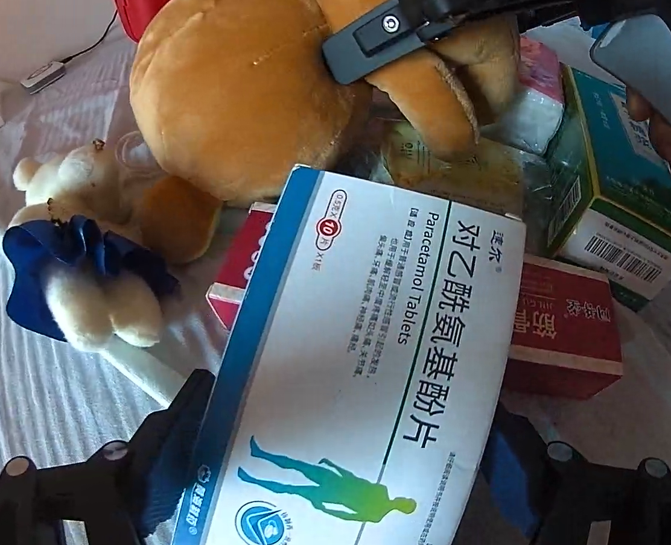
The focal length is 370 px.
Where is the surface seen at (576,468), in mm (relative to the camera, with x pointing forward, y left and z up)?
(61, -54, -43)

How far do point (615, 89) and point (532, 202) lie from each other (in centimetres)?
12.4

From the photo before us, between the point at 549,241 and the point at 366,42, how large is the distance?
0.112m

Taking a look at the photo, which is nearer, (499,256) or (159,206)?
(499,256)

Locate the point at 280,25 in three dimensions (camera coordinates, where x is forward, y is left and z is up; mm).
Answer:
(107, 19, 86)

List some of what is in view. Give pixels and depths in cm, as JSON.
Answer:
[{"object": "bear", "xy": [238, 82], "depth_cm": 11.0}, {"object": "green box", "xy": [618, 184], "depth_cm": 10.8}, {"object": "red box", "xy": [565, 340], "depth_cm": 10.3}, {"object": "blue dress", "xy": [87, 256], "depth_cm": 10.0}]

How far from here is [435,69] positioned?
104mm

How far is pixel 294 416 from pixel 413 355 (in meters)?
0.031

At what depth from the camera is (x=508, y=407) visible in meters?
0.113

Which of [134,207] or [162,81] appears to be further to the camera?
[134,207]

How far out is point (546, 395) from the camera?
0.114 m

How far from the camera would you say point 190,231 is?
0.136 meters

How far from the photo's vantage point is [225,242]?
15.5cm

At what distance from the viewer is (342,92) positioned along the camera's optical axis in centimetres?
12.4

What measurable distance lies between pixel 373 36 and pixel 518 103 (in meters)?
0.123

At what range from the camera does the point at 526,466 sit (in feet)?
0.217

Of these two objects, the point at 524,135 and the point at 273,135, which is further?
the point at 524,135

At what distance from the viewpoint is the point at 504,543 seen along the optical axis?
0.278 ft
